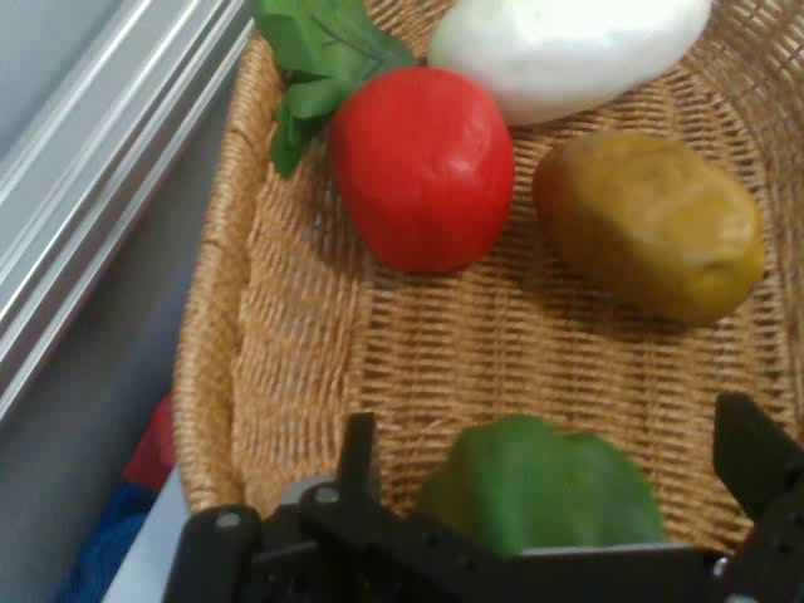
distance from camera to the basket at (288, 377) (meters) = 0.29
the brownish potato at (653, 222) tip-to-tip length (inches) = 3
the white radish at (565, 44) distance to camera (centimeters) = 30
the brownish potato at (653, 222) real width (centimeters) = 6
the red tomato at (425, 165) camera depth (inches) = 11
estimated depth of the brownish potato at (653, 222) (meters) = 0.26
